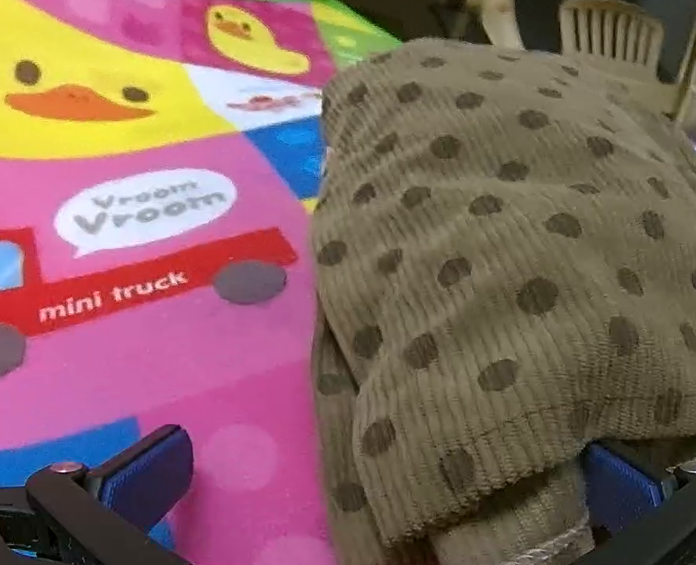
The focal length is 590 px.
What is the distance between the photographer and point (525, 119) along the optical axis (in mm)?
179

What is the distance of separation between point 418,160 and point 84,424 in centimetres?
12.8

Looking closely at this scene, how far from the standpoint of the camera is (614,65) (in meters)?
0.877

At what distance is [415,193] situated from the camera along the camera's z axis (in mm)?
174

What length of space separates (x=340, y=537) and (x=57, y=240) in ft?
0.570

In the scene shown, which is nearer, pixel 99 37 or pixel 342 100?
pixel 342 100

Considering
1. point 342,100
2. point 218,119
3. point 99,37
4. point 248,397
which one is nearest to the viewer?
point 248,397

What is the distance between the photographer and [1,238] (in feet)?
0.725

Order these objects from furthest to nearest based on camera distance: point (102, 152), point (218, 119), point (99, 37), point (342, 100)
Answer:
point (99, 37) > point (218, 119) > point (102, 152) > point (342, 100)

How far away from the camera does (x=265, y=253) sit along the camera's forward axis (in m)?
0.240

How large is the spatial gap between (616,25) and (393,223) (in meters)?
0.903

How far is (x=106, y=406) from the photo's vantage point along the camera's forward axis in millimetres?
164

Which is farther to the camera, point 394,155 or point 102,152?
point 102,152

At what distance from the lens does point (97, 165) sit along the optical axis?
0.293 meters

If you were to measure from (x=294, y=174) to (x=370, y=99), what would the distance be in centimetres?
9.1

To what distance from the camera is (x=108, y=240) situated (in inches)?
9.35

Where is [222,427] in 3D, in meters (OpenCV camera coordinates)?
(-0.036, 0.041, 0.165)

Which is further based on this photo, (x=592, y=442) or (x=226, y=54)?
(x=226, y=54)

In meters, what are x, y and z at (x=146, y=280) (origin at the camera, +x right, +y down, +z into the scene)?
(-0.077, -0.001, 0.218)

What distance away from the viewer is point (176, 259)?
9.09 inches

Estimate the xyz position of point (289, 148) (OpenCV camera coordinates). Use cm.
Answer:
(-3.3, -7.3, 32.0)

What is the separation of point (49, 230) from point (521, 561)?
0.222 meters

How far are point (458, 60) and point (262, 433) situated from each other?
0.150 meters
